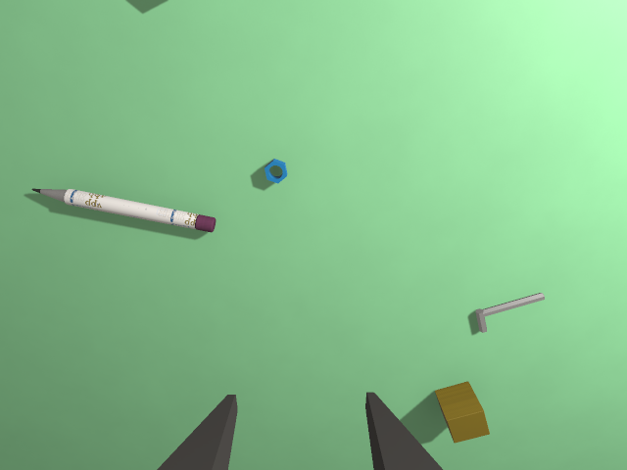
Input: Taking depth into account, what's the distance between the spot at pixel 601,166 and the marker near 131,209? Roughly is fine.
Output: 382 millimeters
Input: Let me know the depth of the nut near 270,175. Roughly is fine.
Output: 279 millimeters
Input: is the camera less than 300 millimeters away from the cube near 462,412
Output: no
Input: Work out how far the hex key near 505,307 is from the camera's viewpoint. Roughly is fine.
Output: 335 millimeters
